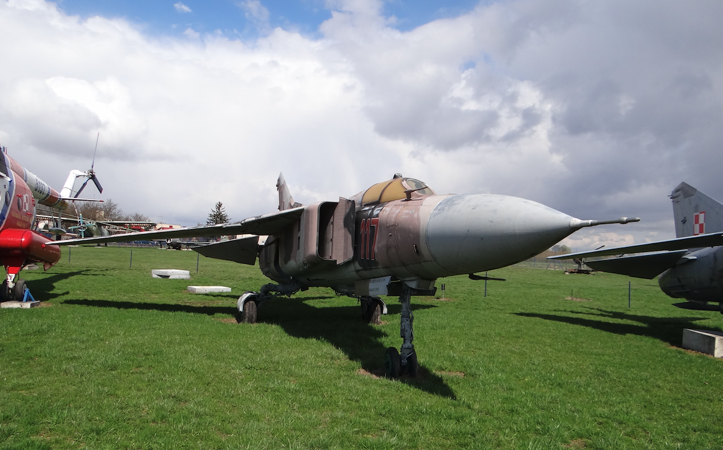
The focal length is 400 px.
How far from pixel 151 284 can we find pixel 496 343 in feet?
47.8

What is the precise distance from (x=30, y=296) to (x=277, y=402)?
33.0 ft

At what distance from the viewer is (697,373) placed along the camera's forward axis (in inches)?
285

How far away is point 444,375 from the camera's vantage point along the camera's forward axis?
618cm

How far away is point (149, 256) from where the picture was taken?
1437 inches

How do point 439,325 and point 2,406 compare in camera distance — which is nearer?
point 2,406

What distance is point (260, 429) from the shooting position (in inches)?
156

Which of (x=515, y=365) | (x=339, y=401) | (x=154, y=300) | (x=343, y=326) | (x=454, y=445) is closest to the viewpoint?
(x=454, y=445)

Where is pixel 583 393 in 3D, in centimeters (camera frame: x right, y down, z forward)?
(317, 241, 568)

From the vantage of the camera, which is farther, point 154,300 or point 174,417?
point 154,300

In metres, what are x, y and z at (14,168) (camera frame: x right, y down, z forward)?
(-10.40, -1.68, 11.91)

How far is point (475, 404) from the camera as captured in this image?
194 inches

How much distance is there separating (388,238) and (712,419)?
4.72m

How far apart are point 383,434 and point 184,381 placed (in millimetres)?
2789

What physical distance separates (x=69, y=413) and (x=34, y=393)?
0.97 metres

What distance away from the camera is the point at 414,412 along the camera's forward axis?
4.59 metres

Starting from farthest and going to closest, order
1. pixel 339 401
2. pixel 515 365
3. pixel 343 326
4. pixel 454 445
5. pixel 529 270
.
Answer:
pixel 529 270
pixel 343 326
pixel 515 365
pixel 339 401
pixel 454 445

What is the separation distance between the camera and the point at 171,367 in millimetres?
5762

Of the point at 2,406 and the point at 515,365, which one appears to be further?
the point at 515,365

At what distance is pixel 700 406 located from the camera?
217 inches

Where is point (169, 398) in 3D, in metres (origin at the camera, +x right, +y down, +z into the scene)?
(-2.25, 2.03, 4.66)

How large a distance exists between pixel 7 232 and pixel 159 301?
4251 mm

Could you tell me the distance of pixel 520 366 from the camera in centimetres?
688
